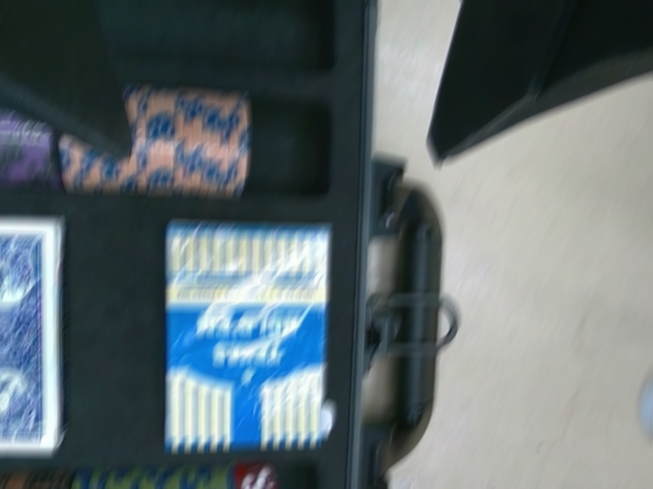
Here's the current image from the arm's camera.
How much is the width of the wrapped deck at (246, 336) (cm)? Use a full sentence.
The width across the wrapped deck at (246, 336) works out to 6.5cm.
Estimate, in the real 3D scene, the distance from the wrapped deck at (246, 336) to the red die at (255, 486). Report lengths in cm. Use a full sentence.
The segment joining the wrapped deck at (246, 336) and the red die at (255, 486) has a length of 7.2cm.
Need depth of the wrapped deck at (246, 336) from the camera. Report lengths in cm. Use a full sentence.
The wrapped deck at (246, 336) appears at a camera distance of 21.1cm.
